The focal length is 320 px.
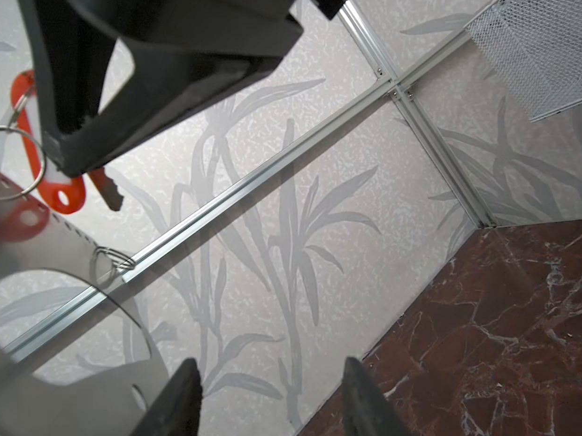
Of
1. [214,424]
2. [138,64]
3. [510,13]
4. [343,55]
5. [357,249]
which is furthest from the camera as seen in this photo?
[343,55]

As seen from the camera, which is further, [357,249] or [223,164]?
[357,249]

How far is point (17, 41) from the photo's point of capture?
512 mm

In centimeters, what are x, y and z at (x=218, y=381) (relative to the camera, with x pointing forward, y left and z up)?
(57.7, 13.2, -27.0)

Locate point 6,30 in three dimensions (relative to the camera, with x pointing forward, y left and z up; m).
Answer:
(0.508, 0.506, 0.312)

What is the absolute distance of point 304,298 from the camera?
65.2 centimetres

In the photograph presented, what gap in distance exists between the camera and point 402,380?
526 mm

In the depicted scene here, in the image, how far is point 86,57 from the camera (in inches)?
3.61

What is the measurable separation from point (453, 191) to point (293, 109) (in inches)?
17.63

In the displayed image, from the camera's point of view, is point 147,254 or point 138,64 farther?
point 147,254

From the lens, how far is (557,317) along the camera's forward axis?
17.76 inches

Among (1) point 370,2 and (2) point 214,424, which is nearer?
(2) point 214,424

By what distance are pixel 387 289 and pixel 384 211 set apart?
16.1 centimetres

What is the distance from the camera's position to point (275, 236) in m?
0.647

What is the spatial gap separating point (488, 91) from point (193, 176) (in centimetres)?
60.5

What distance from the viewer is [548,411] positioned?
0.366m

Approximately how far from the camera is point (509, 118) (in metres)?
0.643

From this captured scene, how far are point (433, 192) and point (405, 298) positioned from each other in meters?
0.255

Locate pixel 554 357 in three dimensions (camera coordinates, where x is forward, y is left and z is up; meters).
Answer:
(0.410, -0.311, -0.153)

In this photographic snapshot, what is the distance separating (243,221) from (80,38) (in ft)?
1.788

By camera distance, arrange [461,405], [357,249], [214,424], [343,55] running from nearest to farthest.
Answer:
[461,405] < [214,424] < [357,249] < [343,55]

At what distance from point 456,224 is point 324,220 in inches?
13.88

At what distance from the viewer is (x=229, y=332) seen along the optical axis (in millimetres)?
595
